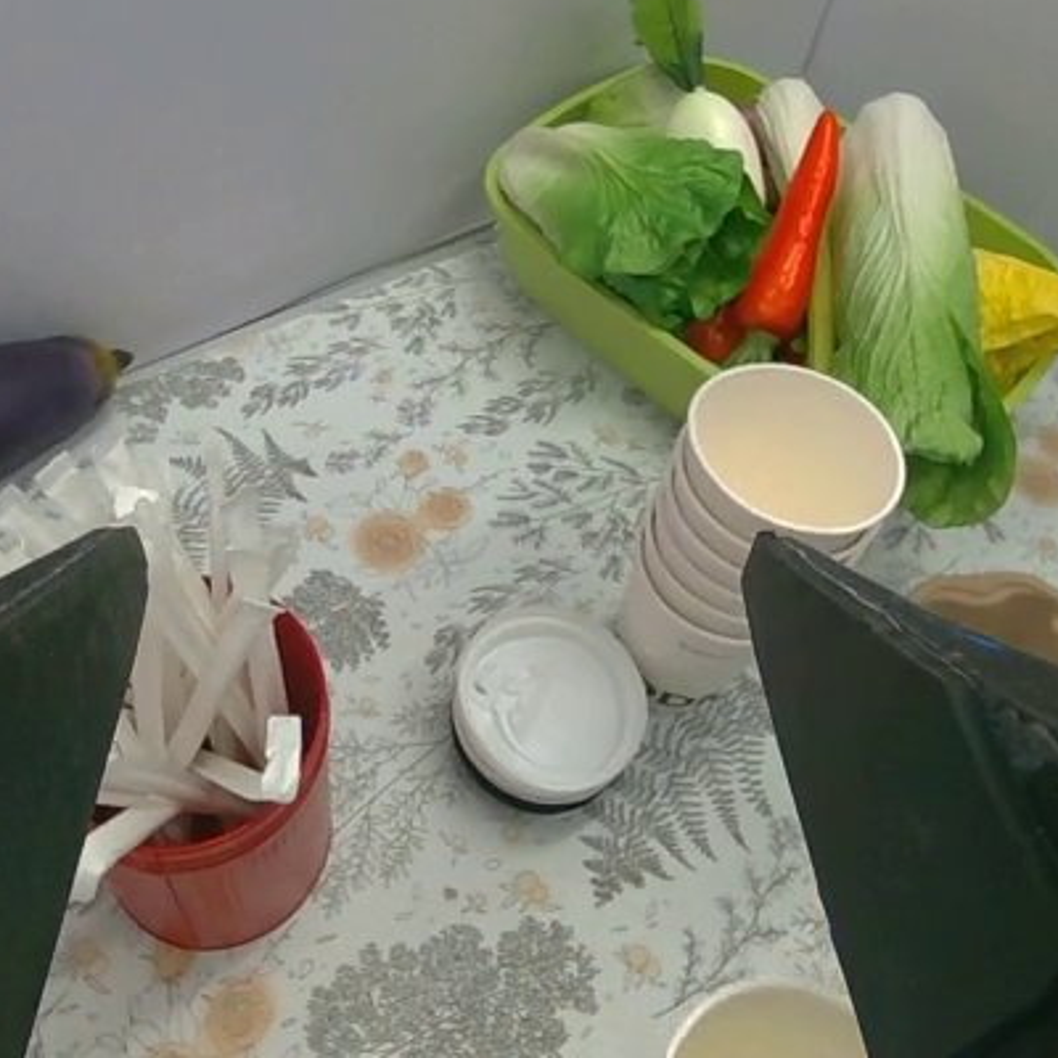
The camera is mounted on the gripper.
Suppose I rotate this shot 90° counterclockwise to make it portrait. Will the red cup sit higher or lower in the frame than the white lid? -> lower
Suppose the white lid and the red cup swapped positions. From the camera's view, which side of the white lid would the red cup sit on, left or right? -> right
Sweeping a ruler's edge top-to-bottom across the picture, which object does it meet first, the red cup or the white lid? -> the white lid
